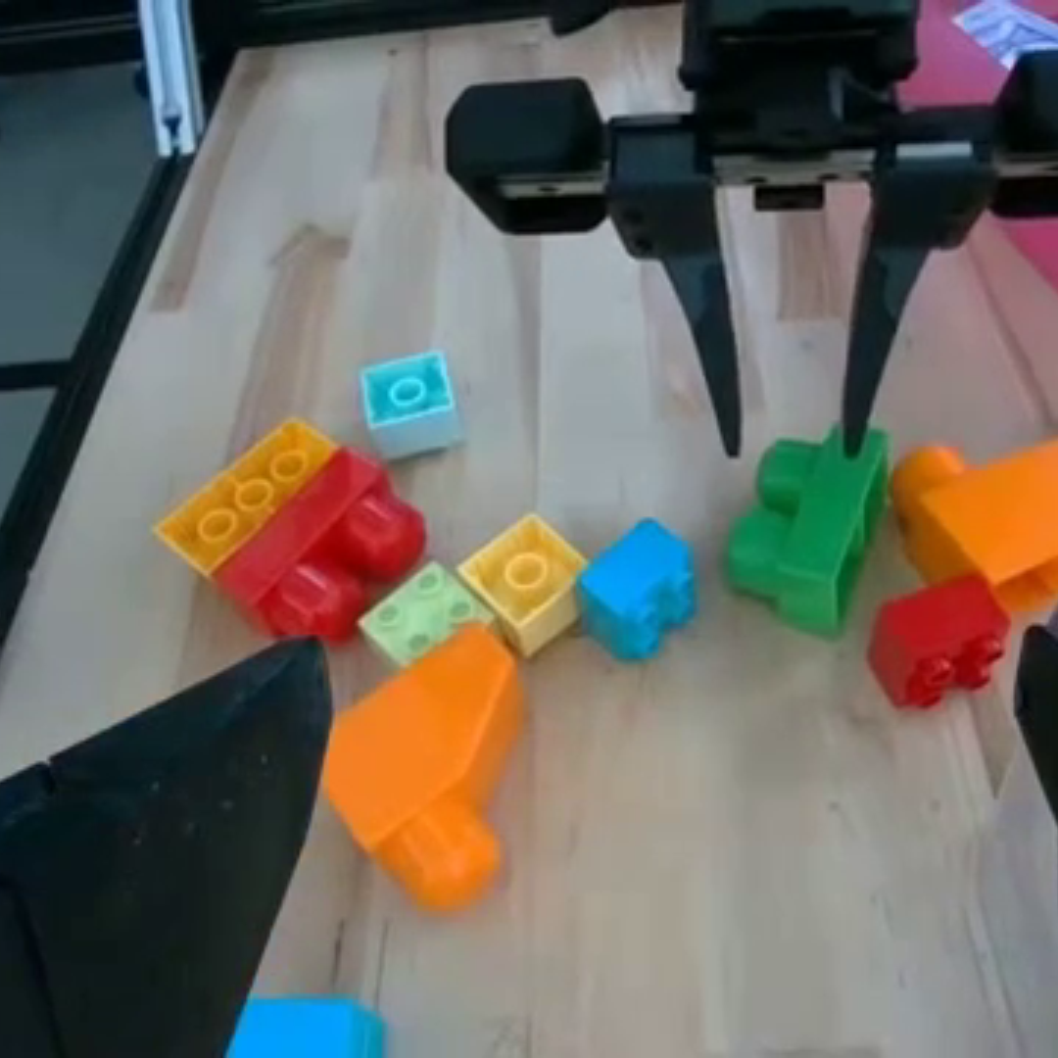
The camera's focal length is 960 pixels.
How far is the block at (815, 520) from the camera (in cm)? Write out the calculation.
Physical size: about 4.0 cm
Edge pixels: (755, 498), (868, 540)
Apparent size = sqrt((868 - 755)^2 + (540 - 498)^2) = 121 px
Depth = focal length * physical size / apparent size = 960 * 4.0 / 121 = 31.7 cm
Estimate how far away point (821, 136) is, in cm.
24.8
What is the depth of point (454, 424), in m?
0.357
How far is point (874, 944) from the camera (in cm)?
25.0
